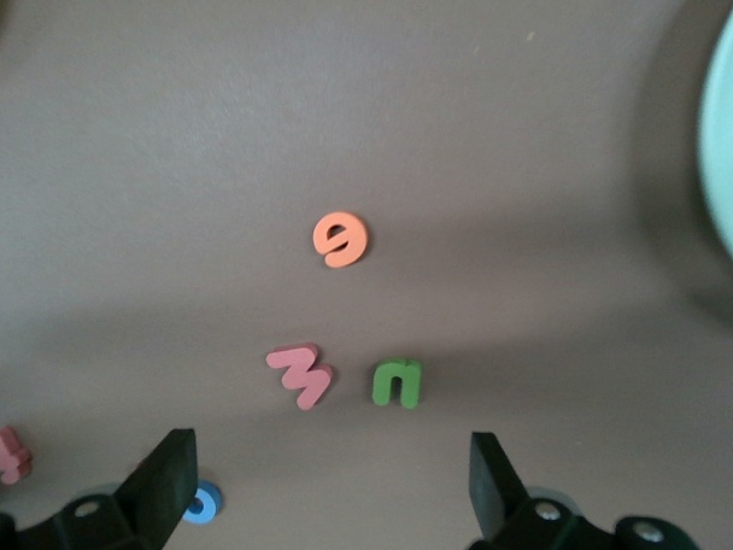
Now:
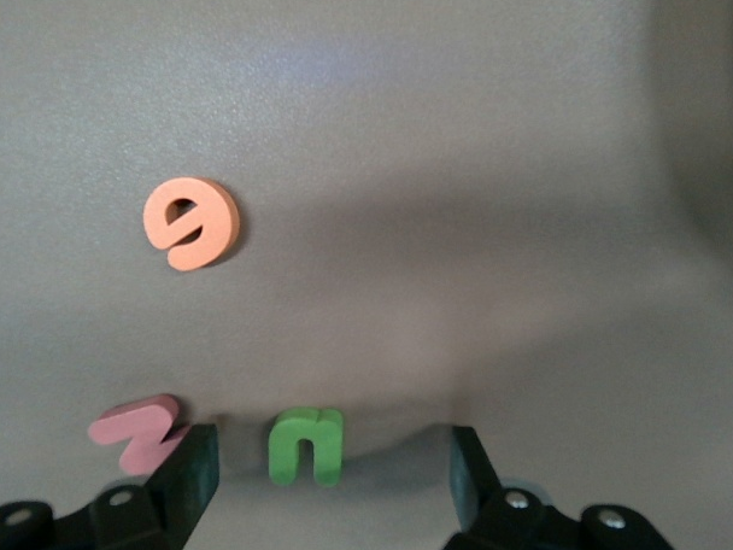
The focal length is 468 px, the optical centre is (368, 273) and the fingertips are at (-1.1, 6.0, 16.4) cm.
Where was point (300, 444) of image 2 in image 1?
[393, 380]
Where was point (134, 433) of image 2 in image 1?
[291, 363]
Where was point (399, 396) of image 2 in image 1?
[458, 354]
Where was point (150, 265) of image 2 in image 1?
[311, 262]
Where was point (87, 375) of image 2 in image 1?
[264, 327]
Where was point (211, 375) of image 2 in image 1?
[341, 332]
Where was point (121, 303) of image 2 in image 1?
[290, 284]
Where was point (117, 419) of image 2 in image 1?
[282, 353]
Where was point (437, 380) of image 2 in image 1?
[483, 346]
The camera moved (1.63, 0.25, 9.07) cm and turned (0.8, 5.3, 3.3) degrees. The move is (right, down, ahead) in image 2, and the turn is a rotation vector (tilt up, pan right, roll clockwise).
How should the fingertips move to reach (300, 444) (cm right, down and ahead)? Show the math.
In image 1: (393, 380)
Lens distortion: small
With the camera's turn undone = (393, 380) rotated by (-0.8, -5.3, -3.3) degrees = (356, 386)
Parallax in y = 386 - 444 = -58 px
Pixels from centre = 386 - 273 = 113 px
Depth = (focal length × move down - pixels from centre × move ahead) / parallax = (468 × 0.25 - 113 × 9.07) / (-58) = (117 - 1024.91) / (-58) = -907.91 / (-58) = 15.7 cm
Right of the camera = (x - centre x) × depth / focal length = (300 - 368) × 15.7 / 468 = -2.3 cm
Down from the camera = (y - centre y) × depth / focal length = (444 - 273) × 15.7 / 468 = 5.7 cm
Offset = (right, down, depth) - fingertips = (-2.3, 5.7, 15.7) - (-1.1, 6.0, 16.4) = (-1.2, -0.3, -0.7) cm
Would closing now pinch that exact spot? yes
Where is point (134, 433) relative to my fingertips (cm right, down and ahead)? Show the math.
In image 1: (291, 363)
Lens distortion: small
With the camera's turn undone = (291, 363) rotated by (-0.8, -5.3, -3.3) degrees = (251, 377)
Parallax in x = 251 - 134 = 117 px
Pixels from centre = 251 - 368 = -117 px
Depth = (focal length × move right - pixels from centre × move ahead) / parallax = (468 × 1.63 - (-117) × 9.07) / 117 = (762.84 - (-1061.19)) / 117 = 1824.03 / 117 = 15.6 cm
Right of the camera = (x - centre x) × depth / focal length = (134 - 368) × 15.6 / 468 = -7.8 cm
Down from the camera = (y - centre y) × depth / focal length = (433 - 273) × 15.6 / 468 = 5.3 cm
Offset = (right, down, depth) - fingertips = (-7.8, 5.3, 15.6) - (-1.1, 6.0, 16.4) = (-6.7, -0.7, -0.8) cm
Would closing now pinch that exact spot? no
